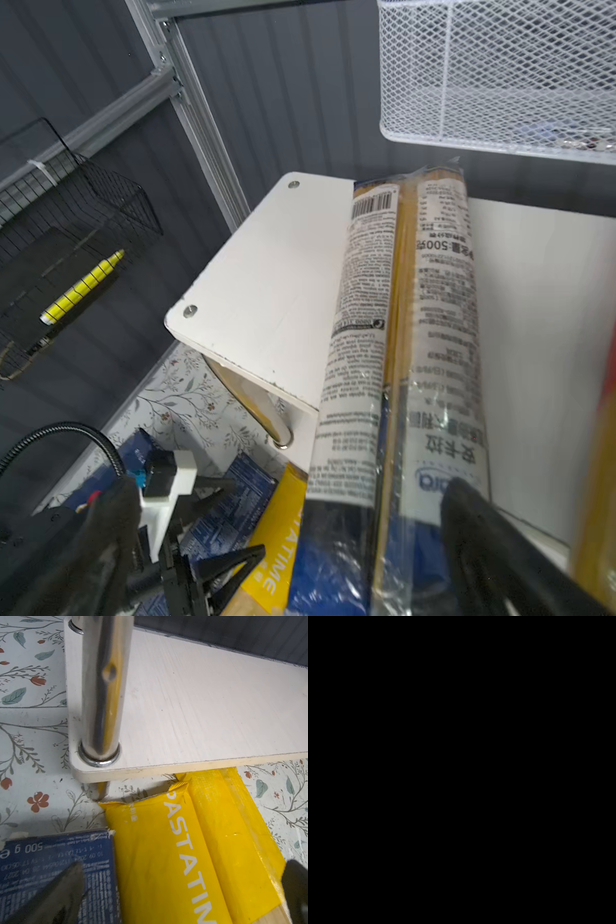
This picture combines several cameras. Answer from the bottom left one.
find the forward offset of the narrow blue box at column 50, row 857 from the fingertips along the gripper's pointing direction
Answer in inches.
~1.1 inches
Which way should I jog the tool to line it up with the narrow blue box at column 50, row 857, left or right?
left
